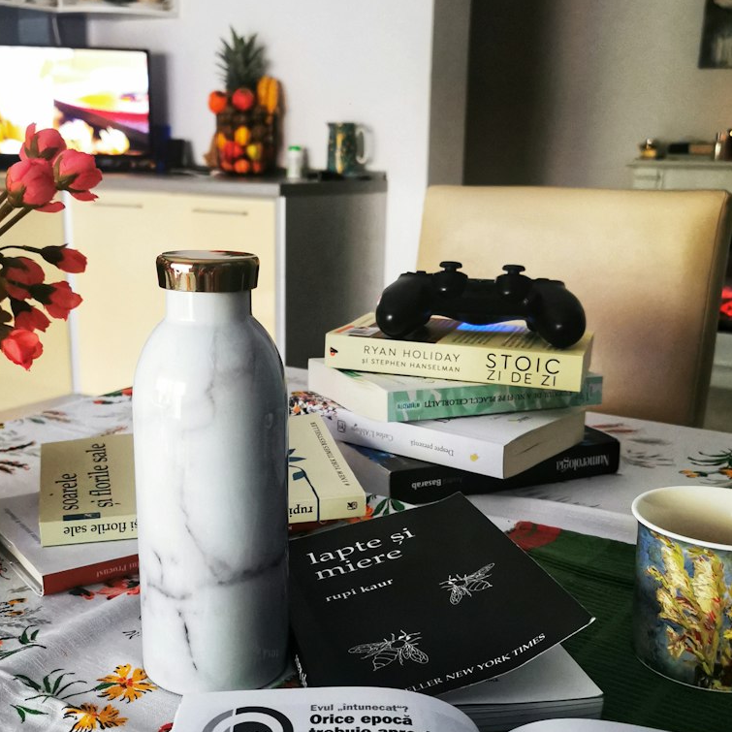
<question>How broad is the black book cover at [422, 601]?
[A] 20.7 cm [B] 5.2 cm [C] 10.4 cm</question>
<answer>[C] 10.4 cm</answer>
<question>Measure the gold bottle cap for me, longest side.
[A] 5.0 cm [B] 3.0 cm [C] 8.2 cm [D] 13.4 cm</question>
<answer>[A] 5.0 cm</answer>
<question>checking depth order, the black book cover at [422, 601] or the black playstation controller nearer the camera?
[A] the black book cover [B] the black playstation controller</question>
<answer>[A] the black book cover</answer>
<question>Tell me how wide the white marble water bottle at [210, 484] is.
[A] 12.2 cm [B] 7.6 cm</question>
<answer>[B] 7.6 cm</answer>
<question>Guess how far the gold bottle cap is from the lens.
[A] 89.6 cm [B] 62.1 cm</question>
<answer>[B] 62.1 cm</answer>
<question>So how long's the white marble water bottle at [210, 484]?
[A] 33.8 cm [B] 22.5 cm</question>
<answer>[B] 22.5 cm</answer>
<question>I'm curious how long the black playstation controller is.
[A] 16.1 cm [B] 31.2 cm [C] 8.3 cm [D] 60.7 cm</question>
<answer>[A] 16.1 cm</answer>
